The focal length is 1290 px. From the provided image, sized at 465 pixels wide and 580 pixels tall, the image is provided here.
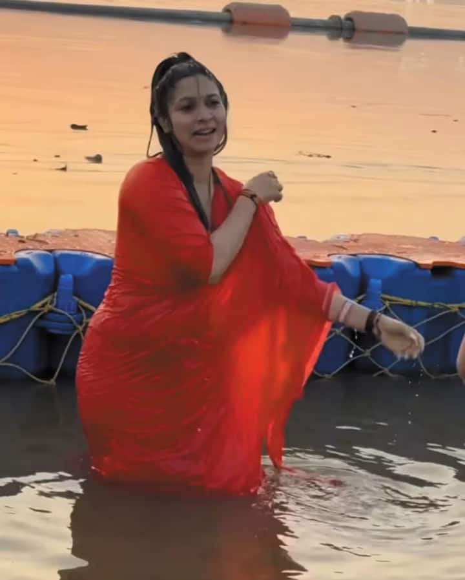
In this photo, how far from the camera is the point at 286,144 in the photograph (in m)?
10.7

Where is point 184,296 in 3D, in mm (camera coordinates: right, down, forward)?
(-145, 20, 3891)

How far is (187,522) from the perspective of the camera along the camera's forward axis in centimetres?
404

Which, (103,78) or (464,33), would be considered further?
(464,33)

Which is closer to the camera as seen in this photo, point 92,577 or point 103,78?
point 92,577

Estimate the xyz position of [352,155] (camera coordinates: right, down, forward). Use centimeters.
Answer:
(98, -110, 1053)

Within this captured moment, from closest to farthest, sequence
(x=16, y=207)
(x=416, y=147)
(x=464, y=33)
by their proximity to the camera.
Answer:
(x=16, y=207) < (x=416, y=147) < (x=464, y=33)

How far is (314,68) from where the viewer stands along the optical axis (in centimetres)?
1622

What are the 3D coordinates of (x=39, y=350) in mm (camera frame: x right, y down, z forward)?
(-815, 255, 5441)

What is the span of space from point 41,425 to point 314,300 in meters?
1.45

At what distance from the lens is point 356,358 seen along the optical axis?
5.88m

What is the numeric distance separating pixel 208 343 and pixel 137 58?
39.1ft

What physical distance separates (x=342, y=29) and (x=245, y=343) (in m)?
19.3

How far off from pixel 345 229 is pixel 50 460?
3786 millimetres

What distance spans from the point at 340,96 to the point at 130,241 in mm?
10222

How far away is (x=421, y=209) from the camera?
29.2 ft

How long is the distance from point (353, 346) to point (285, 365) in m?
1.70

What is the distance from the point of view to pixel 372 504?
438 centimetres

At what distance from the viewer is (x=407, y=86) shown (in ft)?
51.0

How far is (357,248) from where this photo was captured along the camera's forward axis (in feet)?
20.1

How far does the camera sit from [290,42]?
1977 cm

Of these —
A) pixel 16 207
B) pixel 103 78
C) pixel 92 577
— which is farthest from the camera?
pixel 103 78

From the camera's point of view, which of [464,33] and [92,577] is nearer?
[92,577]
